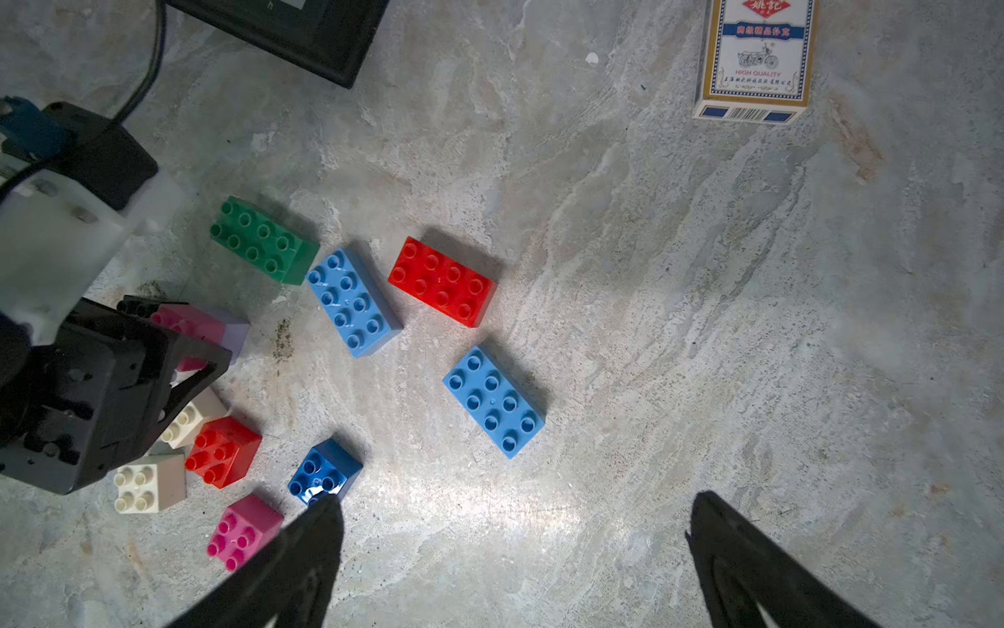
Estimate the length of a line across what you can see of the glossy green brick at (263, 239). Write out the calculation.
Actual size ≈ 3.2 cm
Edge pixels: (250, 263), (275, 221)
Size in the image = √((275 - 250)² + (263 - 221)²) = 49 px
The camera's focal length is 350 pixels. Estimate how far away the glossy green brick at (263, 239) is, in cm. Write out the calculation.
Depth = focal length × actual size / size in the image = 350 × 3.2 / 49 = 22.9 cm
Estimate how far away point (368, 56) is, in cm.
25.3
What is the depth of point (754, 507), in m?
0.216
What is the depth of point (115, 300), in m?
0.267
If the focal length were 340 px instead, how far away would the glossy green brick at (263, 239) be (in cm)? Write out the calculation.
Depth = focal length × actual size / size in the image = 340 × 3.2 / 49 = 22.2 cm
